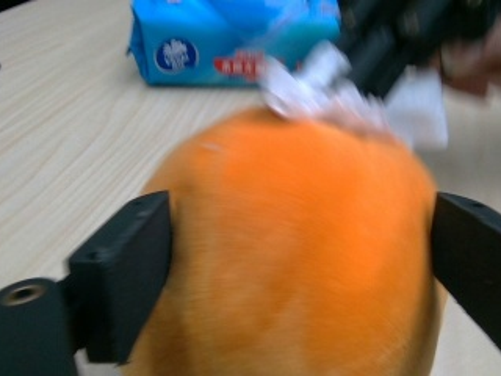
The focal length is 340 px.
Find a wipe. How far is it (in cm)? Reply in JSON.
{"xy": [396, 113], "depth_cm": 13.4}
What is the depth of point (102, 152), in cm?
24.1
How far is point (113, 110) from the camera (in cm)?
27.7
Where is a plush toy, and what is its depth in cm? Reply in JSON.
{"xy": [301, 295], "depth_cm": 8.7}
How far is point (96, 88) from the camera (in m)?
0.299
